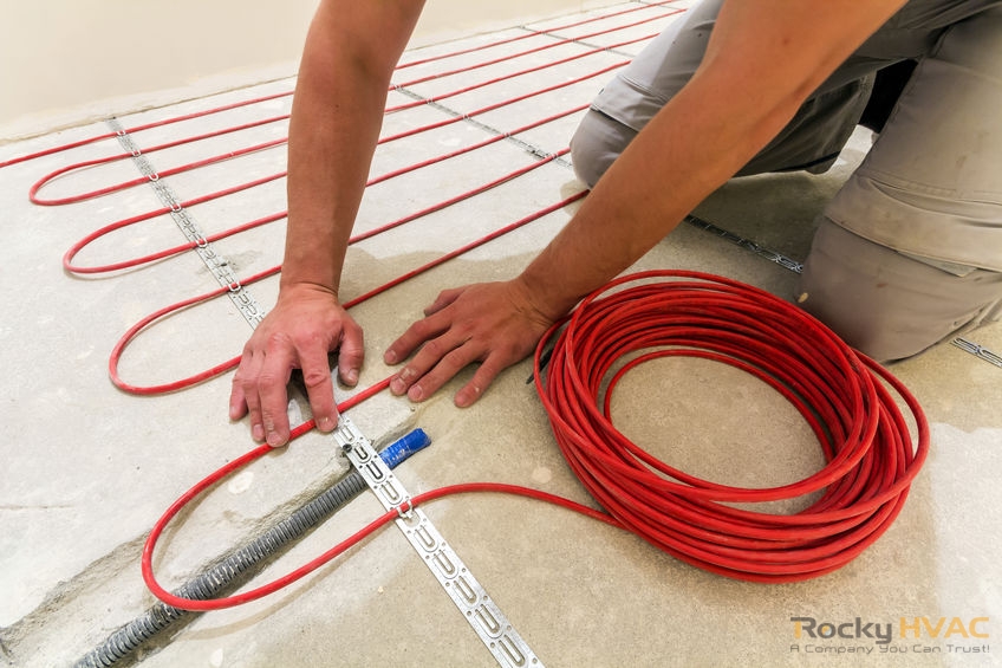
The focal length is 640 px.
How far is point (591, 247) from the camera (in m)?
0.587
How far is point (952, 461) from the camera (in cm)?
62.2
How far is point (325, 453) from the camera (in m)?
0.608
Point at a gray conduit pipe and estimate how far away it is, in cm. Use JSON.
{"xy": [244, 561], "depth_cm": 52.7}
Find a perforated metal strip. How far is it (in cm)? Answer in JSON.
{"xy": [192, 229], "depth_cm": 89.8}
